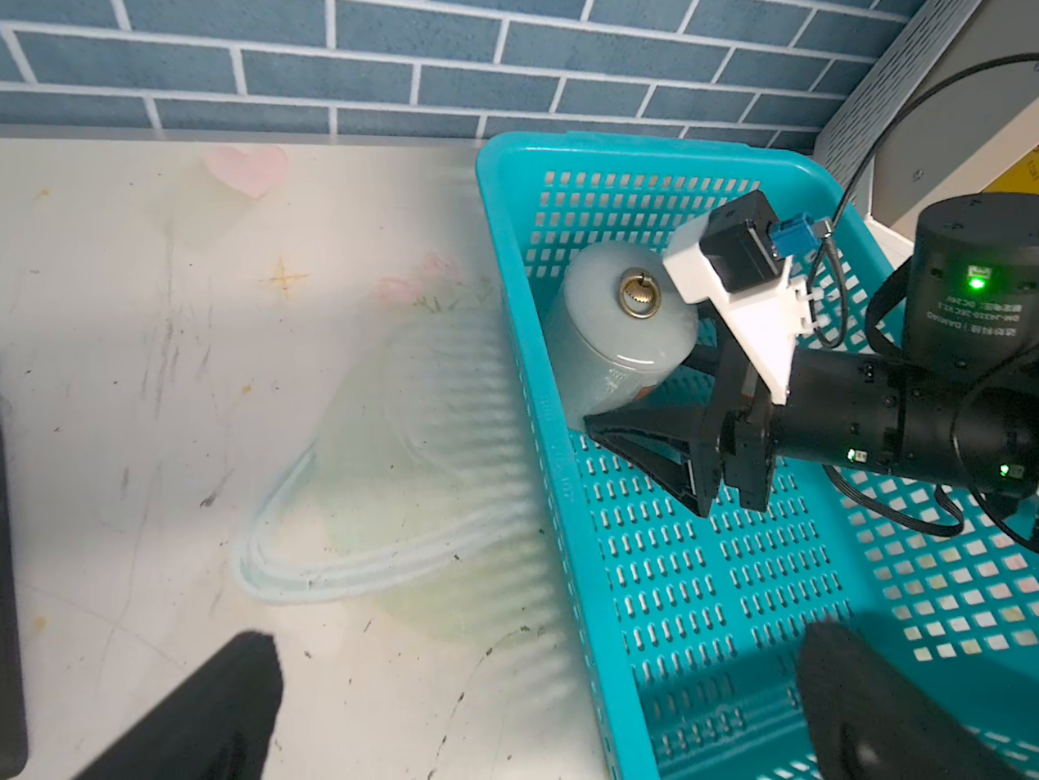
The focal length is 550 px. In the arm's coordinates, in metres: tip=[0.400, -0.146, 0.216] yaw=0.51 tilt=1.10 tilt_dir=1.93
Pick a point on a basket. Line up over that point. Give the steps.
Basket: pixel (695, 597)
Going straight down, the gripper lands at: (412, 698)
Gap right in the picture ≈ 0.153 m
Gap up in the picture ≈ 0.046 m
Picture right, in the arm's axes = (cos(yaw), sin(yaw)) = (cos(0.51), sin(0.51)) = (0.873, 0.488)
Picture up, in the arm's axes = (-sin(yaw), cos(yaw)) = (-0.488, 0.873)
Move = gap right × picture right + gap up × picture up = 0.153 × (0.873, 0.488) + 0.046 × (-0.488, 0.873) = (0.111, 0.115) m
New position = tip + move = (0.400, -0.146) + (0.111, 0.115) = (0.511, -0.031) m
Distance to move = √(0.111² + 0.115²) = 0.160 m
Lined up to begin with (within 0.02 m)? 0.160 ≥ 0.02, so no
